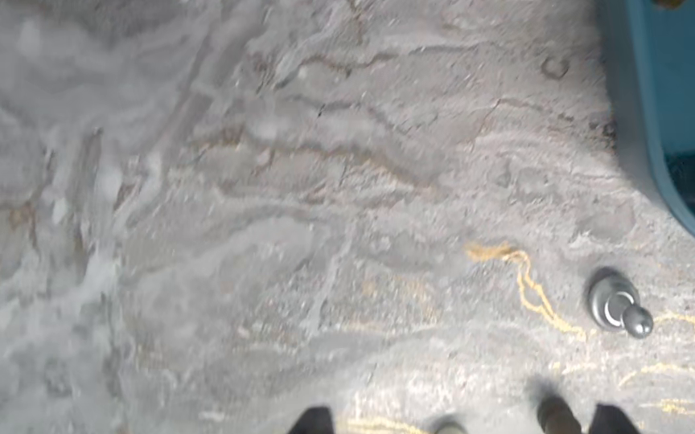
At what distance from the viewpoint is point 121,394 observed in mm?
288

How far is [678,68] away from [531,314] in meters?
0.137

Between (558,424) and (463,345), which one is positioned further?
(463,345)

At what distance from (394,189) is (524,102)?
7.5 cm

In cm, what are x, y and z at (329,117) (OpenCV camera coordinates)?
(-0.7, -4.6, 26.3)

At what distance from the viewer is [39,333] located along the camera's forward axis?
290 millimetres

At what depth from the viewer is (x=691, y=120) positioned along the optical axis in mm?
238

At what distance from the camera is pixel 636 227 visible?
25.0 centimetres

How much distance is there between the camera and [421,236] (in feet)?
0.866

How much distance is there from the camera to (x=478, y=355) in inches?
10.51

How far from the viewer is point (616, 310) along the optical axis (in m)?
0.241

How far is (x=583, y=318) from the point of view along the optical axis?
0.849 ft

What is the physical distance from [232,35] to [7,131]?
0.107 meters

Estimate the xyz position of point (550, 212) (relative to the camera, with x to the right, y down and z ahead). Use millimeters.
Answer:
(100, -2, 255)

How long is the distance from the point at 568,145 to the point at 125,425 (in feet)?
0.787

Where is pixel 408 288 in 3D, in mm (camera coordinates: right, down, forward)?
(31, 31, 267)

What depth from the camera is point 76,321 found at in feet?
0.942

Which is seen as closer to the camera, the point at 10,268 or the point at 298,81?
the point at 298,81

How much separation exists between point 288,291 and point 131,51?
12.7cm

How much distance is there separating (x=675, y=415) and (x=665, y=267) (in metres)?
0.070

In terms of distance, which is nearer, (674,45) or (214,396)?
(674,45)
